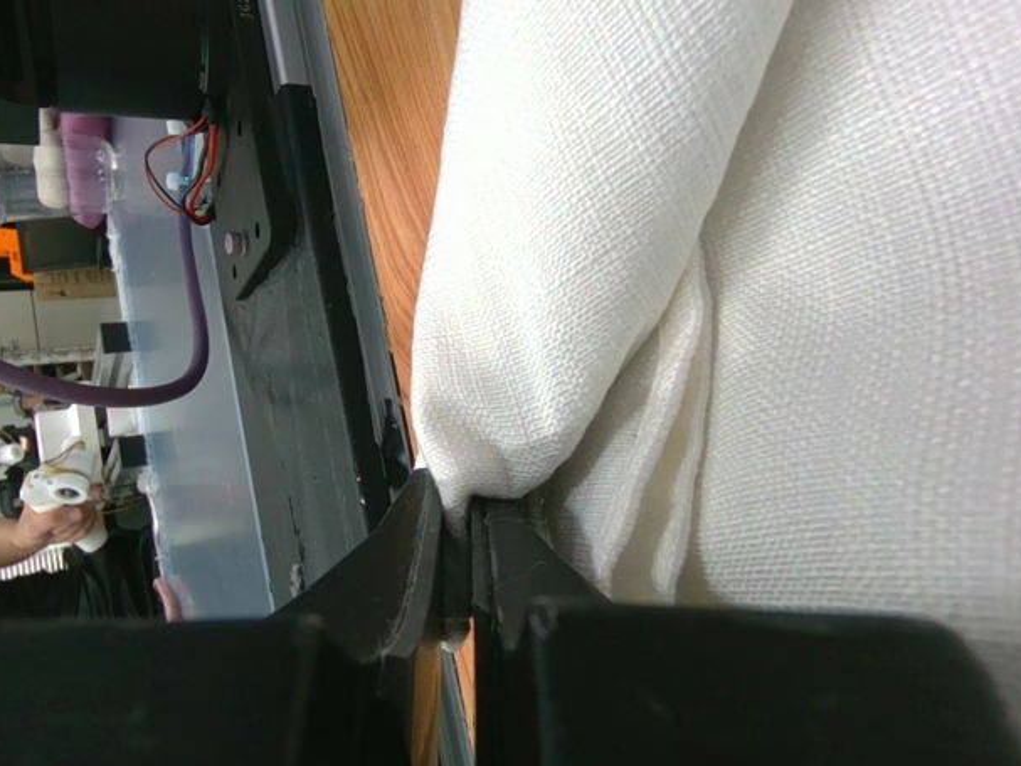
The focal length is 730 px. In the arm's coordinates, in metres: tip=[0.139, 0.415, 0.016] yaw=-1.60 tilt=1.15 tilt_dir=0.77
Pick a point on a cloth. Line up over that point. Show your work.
Cloth: at (873, 436)
Spot straight below the gripper: (502, 475)
Offset right in the picture ≈ 0.077 m
Offset up in the picture ≈ 0.024 m
Picture right, in the arm's axes = (cos(yaw), sin(yaw)) = (cos(-1.60), sin(-1.60)) = (-0.029, -1.000)
Picture up, in the arm's axes = (-sin(yaw), cos(yaw)) = (1.000, -0.029)
Move = offset right × picture right + offset up × picture up = 0.077 × (-0.029, -1.000) + 0.024 × (1.000, -0.029) = (0.022, -0.078) m
New position = tip + move = (0.139, 0.415) + (0.022, -0.078) = (0.161, 0.337) m
Distance to move = √(0.022² + (-0.078)²) = 0.081 m
Lined up already (within 0.02 m)? 0.081 ≥ 0.02, so no
